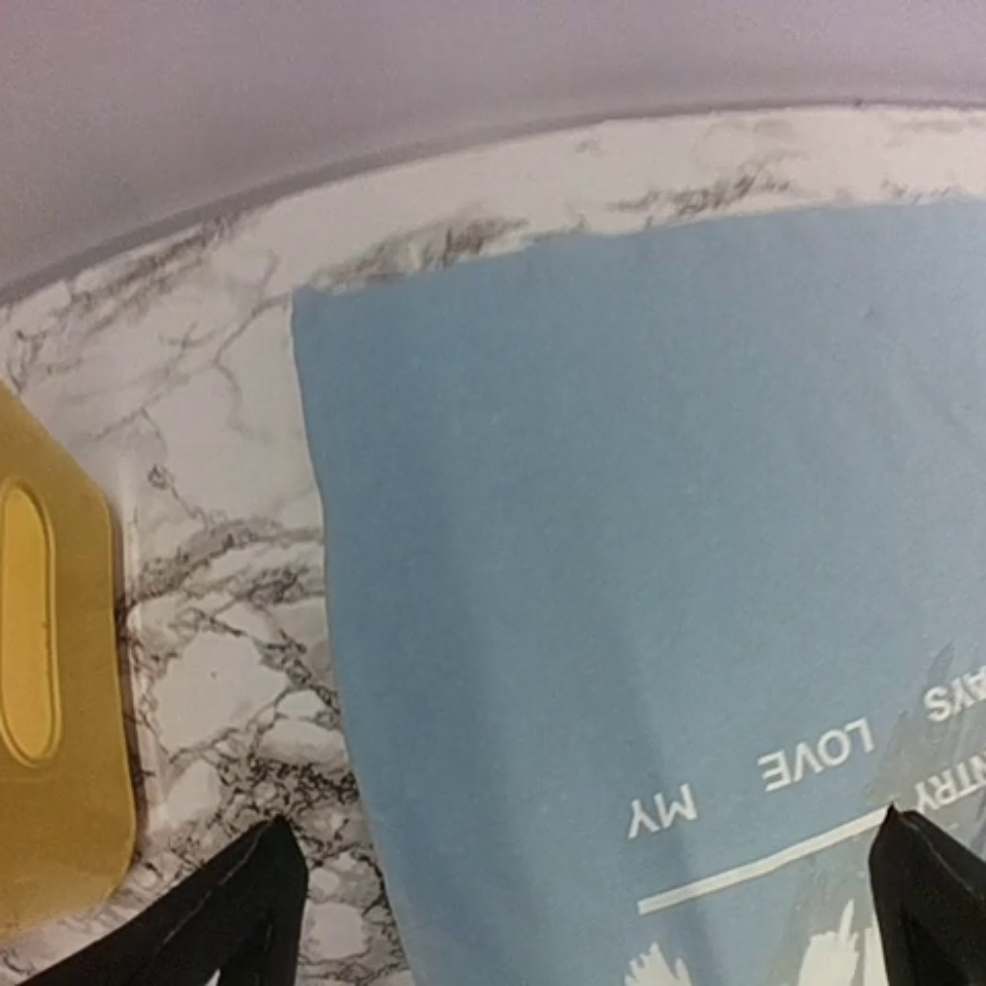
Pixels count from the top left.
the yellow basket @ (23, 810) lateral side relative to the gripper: Left.
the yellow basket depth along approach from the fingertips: 2.3 cm.
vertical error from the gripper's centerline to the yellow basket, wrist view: 4.2 cm down.
